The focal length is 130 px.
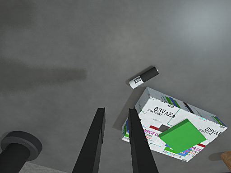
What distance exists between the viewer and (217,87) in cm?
22.7

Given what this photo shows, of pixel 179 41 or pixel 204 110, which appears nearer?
pixel 179 41

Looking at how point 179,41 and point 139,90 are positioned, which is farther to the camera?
point 139,90

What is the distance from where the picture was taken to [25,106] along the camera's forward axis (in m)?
0.27

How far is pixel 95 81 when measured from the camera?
23.4 cm

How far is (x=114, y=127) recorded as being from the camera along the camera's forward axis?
0.28 meters

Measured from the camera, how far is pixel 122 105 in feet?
0.84

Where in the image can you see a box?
[167,115]

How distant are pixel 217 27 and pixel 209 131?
0.17 m

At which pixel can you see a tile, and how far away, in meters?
(182, 136), 0.229 meters

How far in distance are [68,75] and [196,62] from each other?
0.718ft

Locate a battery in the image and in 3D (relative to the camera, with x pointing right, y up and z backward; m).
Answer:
(144, 77), at (0.047, 0.014, -0.211)

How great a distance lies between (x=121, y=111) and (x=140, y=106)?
0.05 m

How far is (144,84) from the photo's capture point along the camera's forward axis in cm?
23.1

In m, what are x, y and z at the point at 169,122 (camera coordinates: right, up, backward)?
(0.095, -0.063, -0.224)

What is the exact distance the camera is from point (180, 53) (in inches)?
8.01

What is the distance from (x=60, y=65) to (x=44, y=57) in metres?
0.03

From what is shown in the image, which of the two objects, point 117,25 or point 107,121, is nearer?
point 117,25

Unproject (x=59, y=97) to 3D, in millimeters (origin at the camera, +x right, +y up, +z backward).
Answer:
(-112, -23, -254)

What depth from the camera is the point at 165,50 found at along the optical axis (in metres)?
0.20
